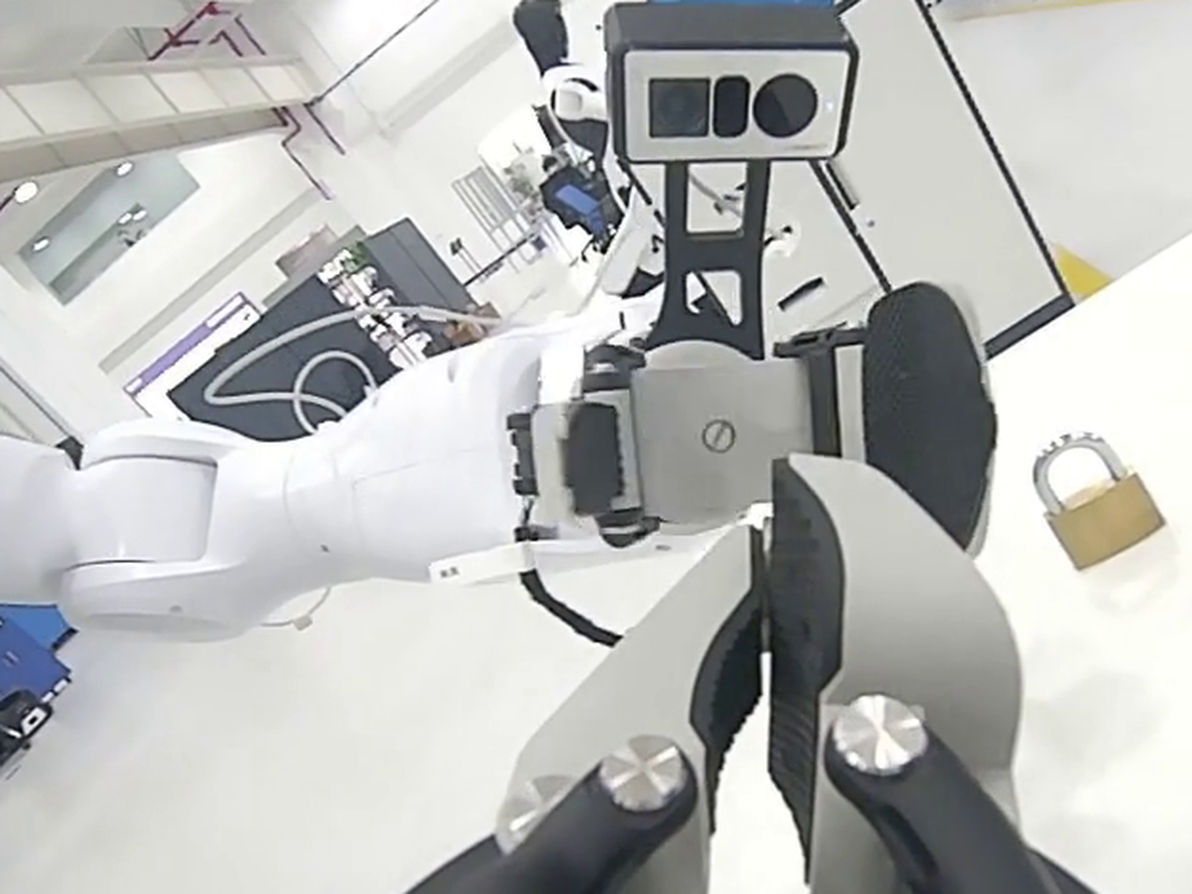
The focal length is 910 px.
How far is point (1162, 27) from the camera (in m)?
3.660
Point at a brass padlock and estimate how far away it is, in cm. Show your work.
Location: (1099, 521)
Edges: (1050, 518), (1133, 471)
Span in the image = √((1133 − 1050)² + (518 − 471)²) = 95 px
True span ≈ 4.0 cm
Depth = focal length × true span / span in the image = 910 × 4.0 / 95 = 38.3 cm
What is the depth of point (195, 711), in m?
4.370
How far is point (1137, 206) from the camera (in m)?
2.509
